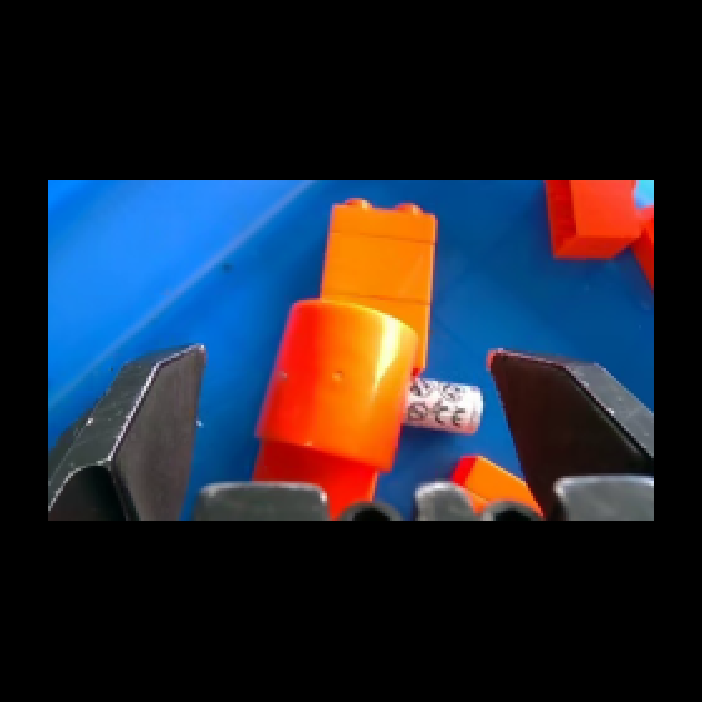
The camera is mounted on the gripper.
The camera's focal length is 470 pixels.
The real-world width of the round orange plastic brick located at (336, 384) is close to 29 millimeters.
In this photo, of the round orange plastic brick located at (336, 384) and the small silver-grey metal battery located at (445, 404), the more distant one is the small silver-grey metal battery.
